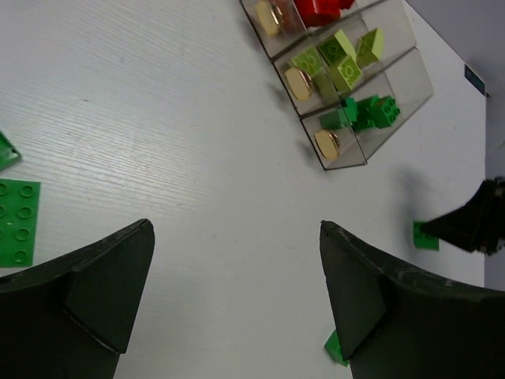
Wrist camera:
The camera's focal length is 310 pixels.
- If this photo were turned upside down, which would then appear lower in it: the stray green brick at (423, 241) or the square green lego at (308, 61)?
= the square green lego
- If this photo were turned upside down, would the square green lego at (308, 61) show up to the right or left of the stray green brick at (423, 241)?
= right
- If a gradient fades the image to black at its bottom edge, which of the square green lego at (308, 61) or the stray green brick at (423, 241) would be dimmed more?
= the stray green brick
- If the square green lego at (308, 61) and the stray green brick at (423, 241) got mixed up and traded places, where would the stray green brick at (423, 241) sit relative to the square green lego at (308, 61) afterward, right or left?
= left
